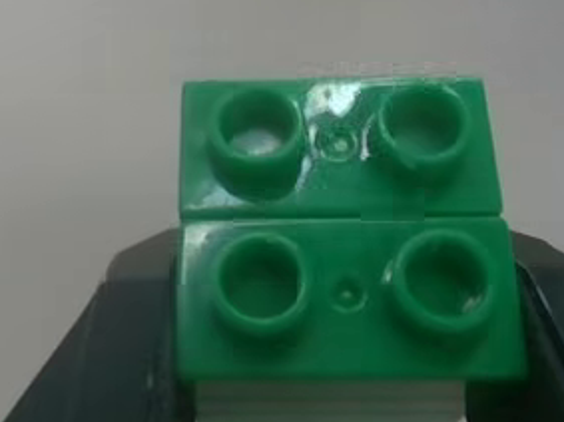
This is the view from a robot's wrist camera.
How far is point column 222, row 285 from where the picture was taken?
A: 0.136 meters
B: 0.074 meters
B

I want to know how far point column 377, row 110 is from the camera.
A: 0.120 meters
B: 0.082 meters
C: 0.256 meters
D: 0.176 meters
B

Tell me the distance from the camera to point column 188, row 208.
A: 0.326 meters
B: 0.080 meters
C: 0.162 meters
D: 0.655 meters
B

Quick one: depth of point column 278, row 393?
A: 0.077 meters
B: 0.036 meters
C: 0.163 meters
A

How far from the camera would you say point column 449, row 325 is?
A: 0.071 meters
B: 0.043 meters
C: 0.119 meters
D: 0.200 meters
A

Guess how far point column 291, row 168 is from the lens.
A: 0.080 meters
B: 0.046 meters
A

For this image, determine the depth of point column 405, row 86.
A: 0.084 meters
B: 0.040 meters
C: 0.177 meters
D: 0.375 meters
A

Calculate the distance from point column 291, row 168 to point column 377, row 110.
0.011 meters

